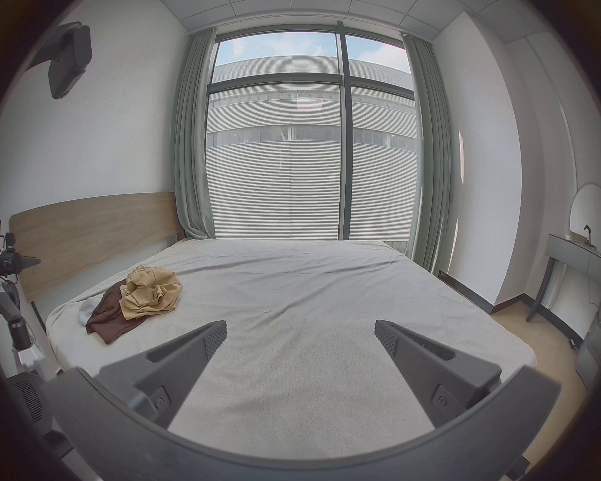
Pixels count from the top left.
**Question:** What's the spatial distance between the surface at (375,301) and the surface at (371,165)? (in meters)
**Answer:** About 1.276m.

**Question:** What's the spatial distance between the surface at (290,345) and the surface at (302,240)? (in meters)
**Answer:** About 1.271m.

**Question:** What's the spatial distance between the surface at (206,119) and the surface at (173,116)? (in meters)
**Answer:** About 0.353m.

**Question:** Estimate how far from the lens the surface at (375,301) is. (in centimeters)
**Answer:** Close to 57.7cm.

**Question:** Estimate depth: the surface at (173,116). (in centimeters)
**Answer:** Its depth is about 109.6cm.

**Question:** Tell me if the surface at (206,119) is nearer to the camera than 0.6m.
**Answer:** no

